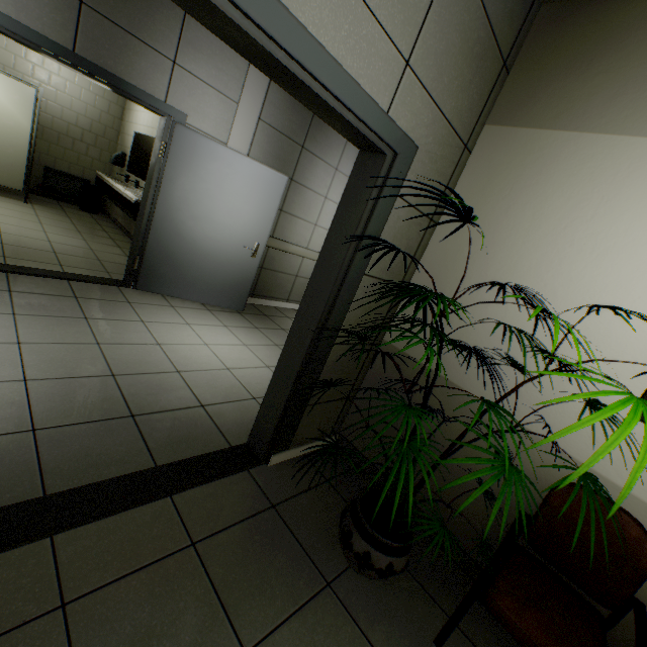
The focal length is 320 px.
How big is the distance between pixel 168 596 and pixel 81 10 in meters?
4.46

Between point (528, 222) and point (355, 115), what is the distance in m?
1.24

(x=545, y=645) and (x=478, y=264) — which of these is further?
(x=478, y=264)

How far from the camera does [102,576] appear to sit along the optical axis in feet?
4.33

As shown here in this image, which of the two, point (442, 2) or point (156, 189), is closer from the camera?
point (442, 2)

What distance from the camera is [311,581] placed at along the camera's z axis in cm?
162

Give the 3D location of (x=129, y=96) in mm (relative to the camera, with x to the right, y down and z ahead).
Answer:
(-1992, -2335, 3328)

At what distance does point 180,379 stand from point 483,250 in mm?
2542

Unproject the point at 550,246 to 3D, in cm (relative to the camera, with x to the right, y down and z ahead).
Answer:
(130, -44, 185)

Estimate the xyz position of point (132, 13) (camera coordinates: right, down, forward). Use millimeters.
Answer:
(-1817, -2954, 3084)

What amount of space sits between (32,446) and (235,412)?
4.04ft

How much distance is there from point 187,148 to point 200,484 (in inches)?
142

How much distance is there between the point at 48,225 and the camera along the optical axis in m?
5.23

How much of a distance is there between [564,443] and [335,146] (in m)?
5.12

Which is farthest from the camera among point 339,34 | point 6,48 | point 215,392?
point 6,48

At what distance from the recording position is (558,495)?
170 centimetres

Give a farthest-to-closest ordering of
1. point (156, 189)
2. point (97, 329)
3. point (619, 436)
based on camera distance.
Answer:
1. point (156, 189)
2. point (97, 329)
3. point (619, 436)

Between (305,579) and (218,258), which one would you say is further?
(218,258)

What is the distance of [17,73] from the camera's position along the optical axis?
5969 millimetres

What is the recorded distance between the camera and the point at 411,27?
4.65 feet

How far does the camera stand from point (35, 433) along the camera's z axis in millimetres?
1794

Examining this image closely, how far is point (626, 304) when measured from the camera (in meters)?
1.63

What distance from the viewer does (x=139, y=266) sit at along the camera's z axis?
13.4 feet
